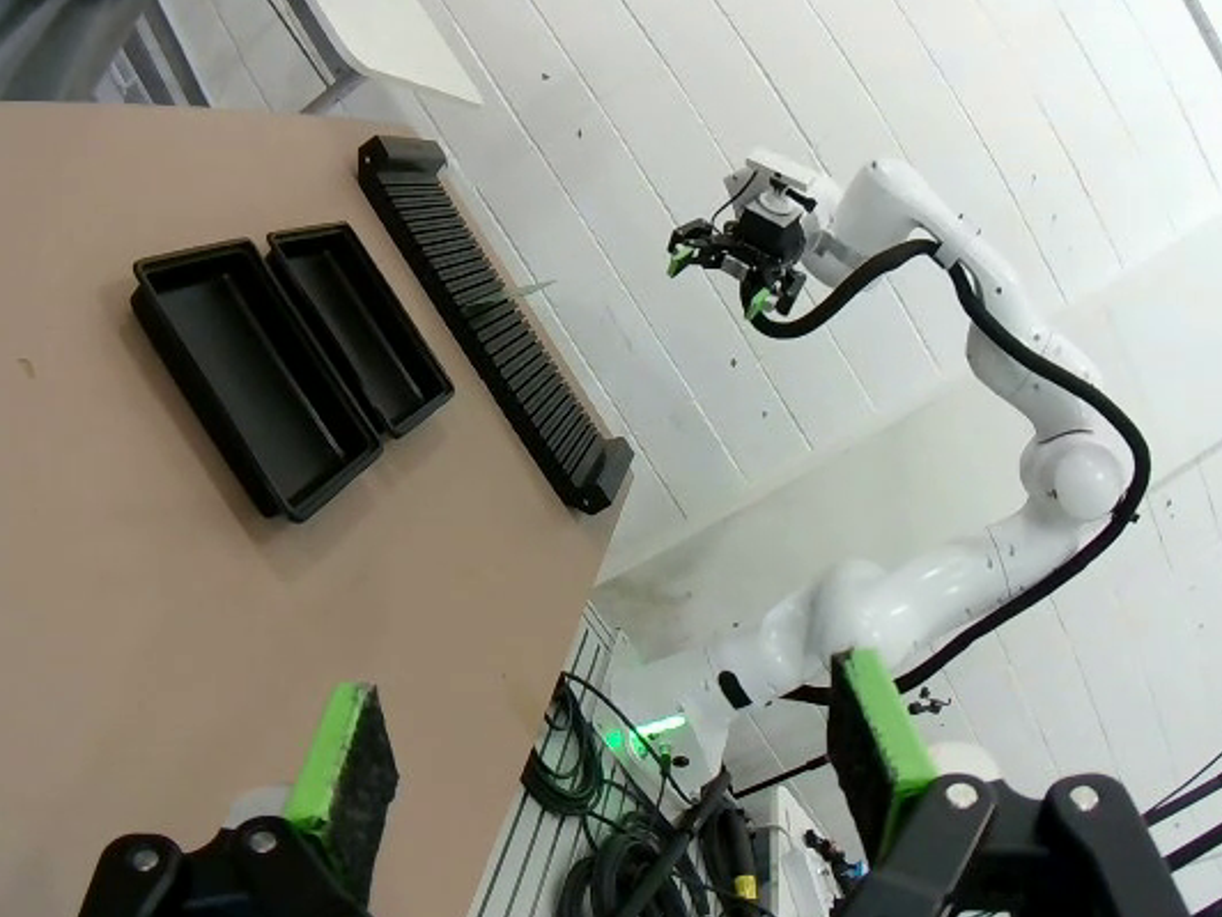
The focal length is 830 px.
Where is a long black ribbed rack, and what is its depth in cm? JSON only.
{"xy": [584, 463], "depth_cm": 93.0}
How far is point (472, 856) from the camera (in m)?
0.474
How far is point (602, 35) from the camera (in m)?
1.881
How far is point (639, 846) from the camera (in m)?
0.871
